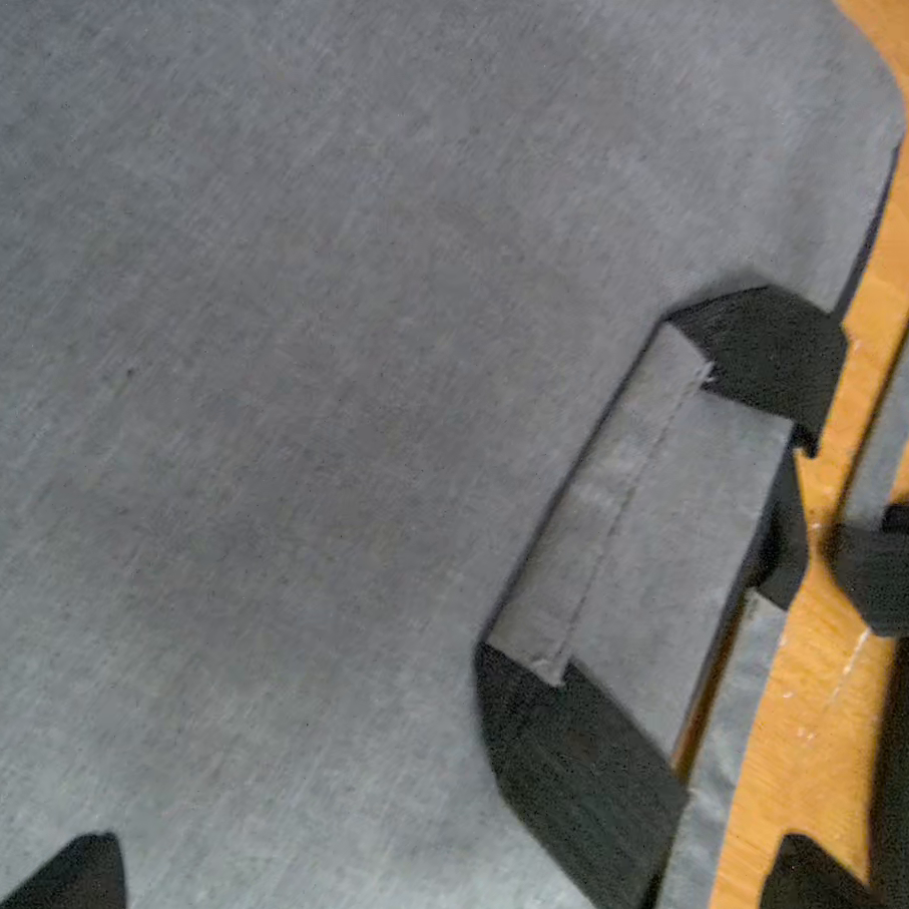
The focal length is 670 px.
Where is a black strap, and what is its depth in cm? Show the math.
Location: (769, 341)
Opposite edges: (692, 305), (834, 392)
Apparent span = sqrt((834 - 692)**2 + (392 - 305)**2) = 167 px
Actual span ~ 4.9 cm
Distance from the camera = focal length * actual span / apparent span = 670 * 4.9 / 167 = 19.7 cm
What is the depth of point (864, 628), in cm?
25.3
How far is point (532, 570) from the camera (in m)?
0.166
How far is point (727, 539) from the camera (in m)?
0.190
